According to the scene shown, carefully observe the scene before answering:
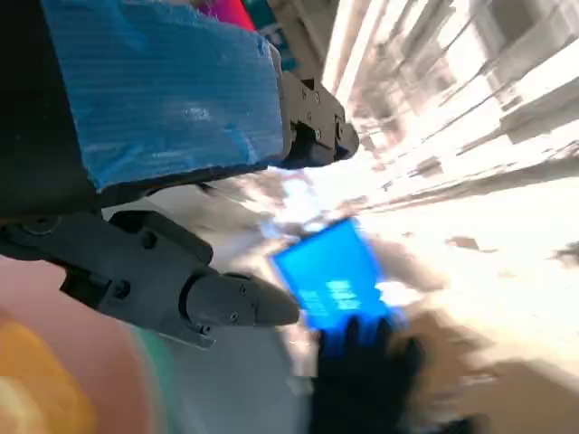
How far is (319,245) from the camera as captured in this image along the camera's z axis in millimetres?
1370

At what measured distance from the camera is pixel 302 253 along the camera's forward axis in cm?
136.9

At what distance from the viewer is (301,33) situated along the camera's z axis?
435.5 centimetres

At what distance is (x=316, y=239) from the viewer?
4.500ft
